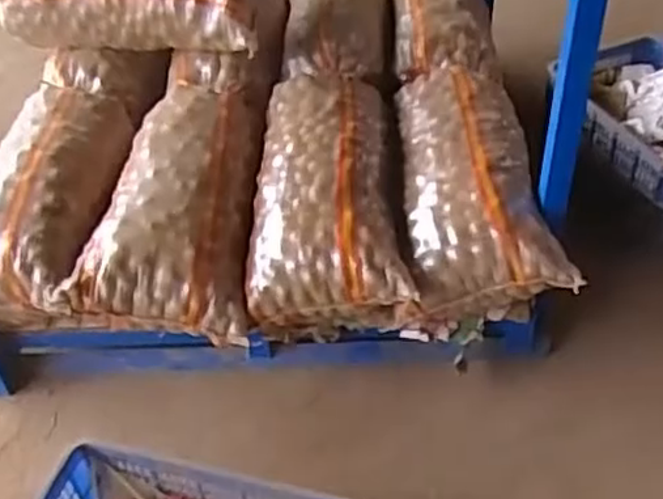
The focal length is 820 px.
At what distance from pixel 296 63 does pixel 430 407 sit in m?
0.930

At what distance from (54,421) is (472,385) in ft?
3.032

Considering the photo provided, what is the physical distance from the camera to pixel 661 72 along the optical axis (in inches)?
84.05

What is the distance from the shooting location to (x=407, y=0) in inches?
88.46

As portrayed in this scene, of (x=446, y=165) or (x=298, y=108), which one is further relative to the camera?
(x=298, y=108)

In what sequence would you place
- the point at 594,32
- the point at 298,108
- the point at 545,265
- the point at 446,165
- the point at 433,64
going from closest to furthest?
the point at 594,32
the point at 545,265
the point at 446,165
the point at 298,108
the point at 433,64

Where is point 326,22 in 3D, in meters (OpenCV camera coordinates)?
(-0.013, -0.582, 2.129)

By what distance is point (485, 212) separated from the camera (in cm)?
159.8

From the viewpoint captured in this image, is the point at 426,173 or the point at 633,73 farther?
the point at 633,73

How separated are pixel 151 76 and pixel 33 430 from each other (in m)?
0.965

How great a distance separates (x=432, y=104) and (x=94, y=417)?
1.031 m

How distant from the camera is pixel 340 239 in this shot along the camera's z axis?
1.609 meters

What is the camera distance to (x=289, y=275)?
5.298ft

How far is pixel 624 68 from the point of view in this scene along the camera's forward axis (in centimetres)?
224.9

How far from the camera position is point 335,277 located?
160.4 cm

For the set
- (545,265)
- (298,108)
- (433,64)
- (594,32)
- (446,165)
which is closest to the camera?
(594,32)

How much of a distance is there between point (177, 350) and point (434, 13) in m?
1.102

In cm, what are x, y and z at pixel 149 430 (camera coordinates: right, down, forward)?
(-38.3, 38.0, 170.8)

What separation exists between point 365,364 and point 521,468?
42.2 centimetres

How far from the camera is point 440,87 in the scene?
1.917 meters

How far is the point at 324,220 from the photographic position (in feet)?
5.376

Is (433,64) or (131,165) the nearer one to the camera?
(131,165)

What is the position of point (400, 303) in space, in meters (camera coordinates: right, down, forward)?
(0.138, 0.107, 1.618)
